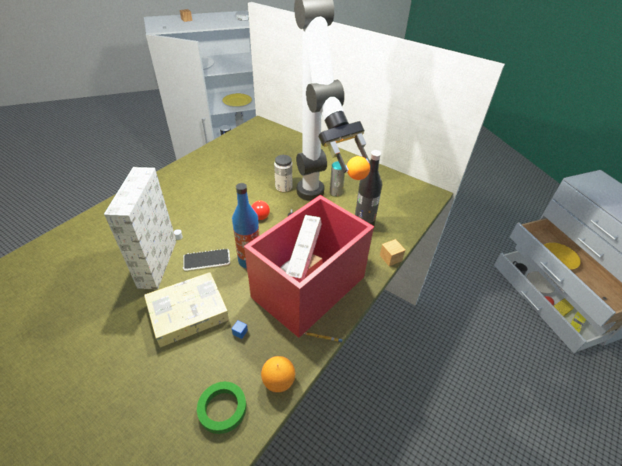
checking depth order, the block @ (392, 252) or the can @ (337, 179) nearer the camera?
block
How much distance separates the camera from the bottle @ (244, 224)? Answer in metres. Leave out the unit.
1.12
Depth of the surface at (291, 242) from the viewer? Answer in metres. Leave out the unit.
1.17
